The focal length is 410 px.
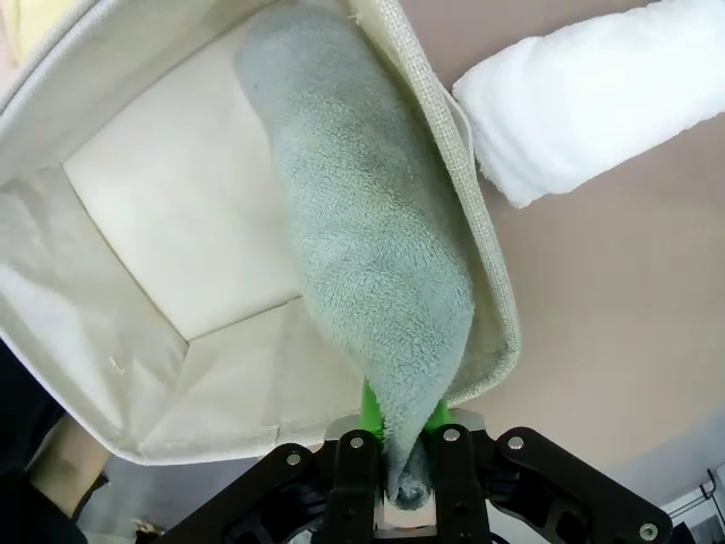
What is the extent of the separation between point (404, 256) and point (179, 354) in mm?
274

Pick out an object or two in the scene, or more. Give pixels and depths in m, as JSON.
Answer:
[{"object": "pale mint cone towel", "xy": [363, 238], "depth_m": 0.142}]

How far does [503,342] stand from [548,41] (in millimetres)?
163

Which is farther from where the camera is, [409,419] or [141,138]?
[141,138]

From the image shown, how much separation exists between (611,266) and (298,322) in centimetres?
26.2

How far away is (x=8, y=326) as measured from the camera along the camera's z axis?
0.645 feet

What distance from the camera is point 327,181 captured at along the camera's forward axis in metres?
0.157

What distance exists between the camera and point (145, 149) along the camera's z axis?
26.1 centimetres

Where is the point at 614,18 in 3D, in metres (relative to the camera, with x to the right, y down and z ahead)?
(0.149, -0.151, 0.172)

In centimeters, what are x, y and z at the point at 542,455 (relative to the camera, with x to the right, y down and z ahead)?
(4.7, 4.6, 9.2)

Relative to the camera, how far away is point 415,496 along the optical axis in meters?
0.107

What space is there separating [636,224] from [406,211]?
25.3cm

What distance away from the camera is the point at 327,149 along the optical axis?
16.5cm

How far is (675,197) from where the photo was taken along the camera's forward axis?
268 millimetres

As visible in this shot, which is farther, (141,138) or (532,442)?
(141,138)

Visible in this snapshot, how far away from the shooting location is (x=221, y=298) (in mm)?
327

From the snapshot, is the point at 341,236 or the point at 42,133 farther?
the point at 42,133

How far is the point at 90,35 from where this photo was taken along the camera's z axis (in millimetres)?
110
